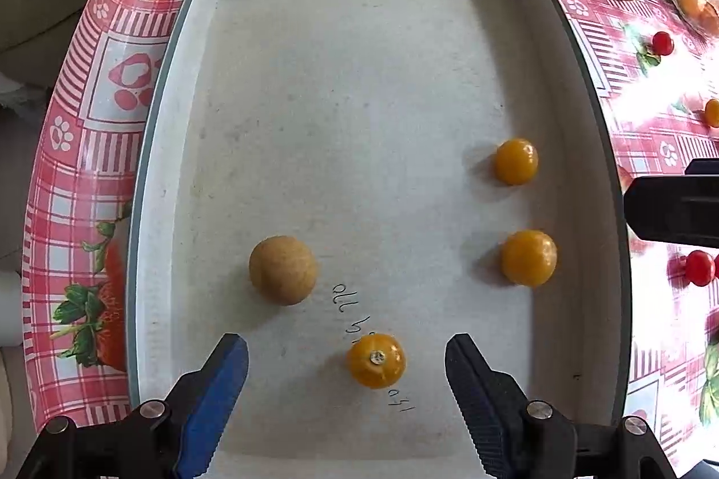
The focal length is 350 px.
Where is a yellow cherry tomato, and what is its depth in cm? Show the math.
Pixel: (376, 360)
Edge pixels: (350, 373), (402, 348)
Apparent size = √((402 - 350)² + (373 - 348)²) = 58 px
Actual size ≈ 2.2 cm
Distance from the camera = focal length · actual size / apparent size = 350 · 2.2 / 58 = 13.3 cm
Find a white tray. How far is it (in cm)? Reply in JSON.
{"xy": [341, 87], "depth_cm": 16.7}
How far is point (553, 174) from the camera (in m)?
0.15
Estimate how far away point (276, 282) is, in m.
0.13
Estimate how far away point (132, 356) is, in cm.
12.1
